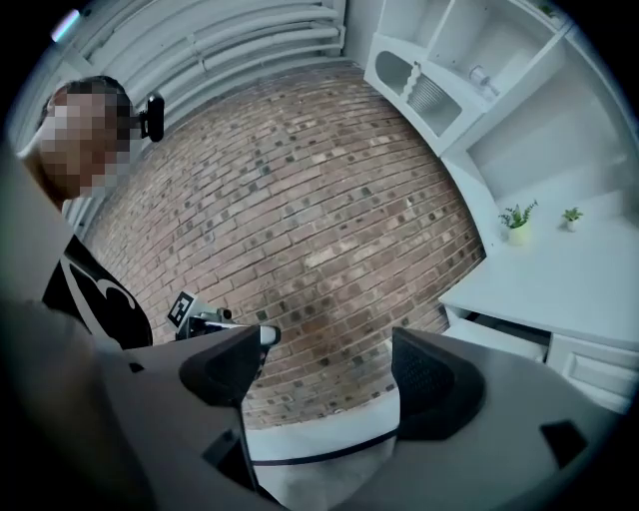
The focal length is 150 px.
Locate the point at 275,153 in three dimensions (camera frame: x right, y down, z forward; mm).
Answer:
(-217, -477, 623)

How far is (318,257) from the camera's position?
58.7 cm

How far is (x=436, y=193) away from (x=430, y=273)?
0.412m

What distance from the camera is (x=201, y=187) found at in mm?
601

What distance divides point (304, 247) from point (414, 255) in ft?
1.560

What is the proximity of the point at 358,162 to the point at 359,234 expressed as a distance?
347 millimetres

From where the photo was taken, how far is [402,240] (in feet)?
1.975

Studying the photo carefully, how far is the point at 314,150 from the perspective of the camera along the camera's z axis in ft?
2.062

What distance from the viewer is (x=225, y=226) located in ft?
1.931

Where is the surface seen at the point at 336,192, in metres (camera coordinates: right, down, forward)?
(0.067, -0.262, 0.612)

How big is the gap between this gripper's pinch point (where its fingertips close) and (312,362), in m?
0.598

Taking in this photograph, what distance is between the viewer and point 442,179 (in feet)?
2.093

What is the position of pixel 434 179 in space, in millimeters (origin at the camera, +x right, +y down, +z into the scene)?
(596, -393, 636)

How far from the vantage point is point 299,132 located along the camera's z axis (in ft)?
2.089

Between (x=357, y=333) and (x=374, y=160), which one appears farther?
(x=374, y=160)

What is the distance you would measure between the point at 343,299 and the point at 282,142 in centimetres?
78.1

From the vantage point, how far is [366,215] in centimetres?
60.7

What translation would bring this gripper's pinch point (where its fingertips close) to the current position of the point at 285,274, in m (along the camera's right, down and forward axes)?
(-0.134, 0.029, 0.472)

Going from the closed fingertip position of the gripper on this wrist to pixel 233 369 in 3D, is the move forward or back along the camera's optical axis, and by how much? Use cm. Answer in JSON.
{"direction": "back", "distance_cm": 5.4}

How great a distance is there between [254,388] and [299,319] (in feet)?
1.410

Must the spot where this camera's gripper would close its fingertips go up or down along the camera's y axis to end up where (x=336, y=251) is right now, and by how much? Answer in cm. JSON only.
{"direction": "up", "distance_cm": 6.5}

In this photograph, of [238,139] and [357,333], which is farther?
[238,139]

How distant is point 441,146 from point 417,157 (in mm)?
194

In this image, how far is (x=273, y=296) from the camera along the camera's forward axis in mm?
571
